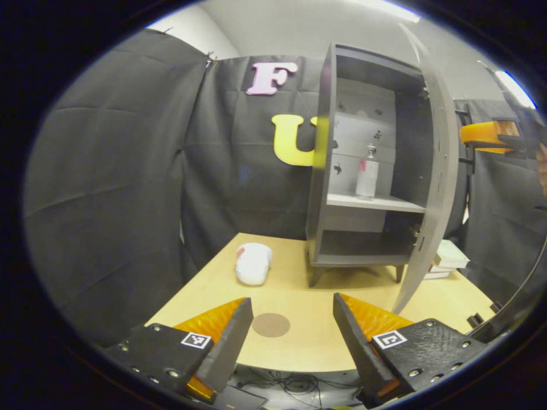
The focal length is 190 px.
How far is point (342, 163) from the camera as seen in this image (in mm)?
756

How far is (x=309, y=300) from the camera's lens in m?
0.550

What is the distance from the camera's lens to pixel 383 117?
677 mm

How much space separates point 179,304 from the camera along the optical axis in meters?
0.456

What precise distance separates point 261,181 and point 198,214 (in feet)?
1.494

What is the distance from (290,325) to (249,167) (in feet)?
2.988

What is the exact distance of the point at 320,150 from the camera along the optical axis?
60.0 centimetres

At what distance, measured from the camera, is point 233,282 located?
0.640m

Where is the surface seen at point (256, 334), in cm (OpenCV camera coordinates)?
(-6.2, 41.3, 38.9)

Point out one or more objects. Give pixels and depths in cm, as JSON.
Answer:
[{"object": "pump bottle", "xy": [367, 177], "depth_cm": 53.7}]

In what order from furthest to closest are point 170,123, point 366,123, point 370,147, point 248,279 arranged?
point 170,123
point 366,123
point 248,279
point 370,147

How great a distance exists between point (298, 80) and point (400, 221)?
1130 mm

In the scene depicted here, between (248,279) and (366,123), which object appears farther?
(366,123)

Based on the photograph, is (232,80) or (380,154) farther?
(232,80)

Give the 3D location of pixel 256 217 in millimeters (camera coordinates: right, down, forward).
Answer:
(-107, 89, 1107)

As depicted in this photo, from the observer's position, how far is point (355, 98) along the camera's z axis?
26.31 inches

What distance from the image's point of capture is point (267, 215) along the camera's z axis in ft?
3.611

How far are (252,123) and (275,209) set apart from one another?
0.609 metres
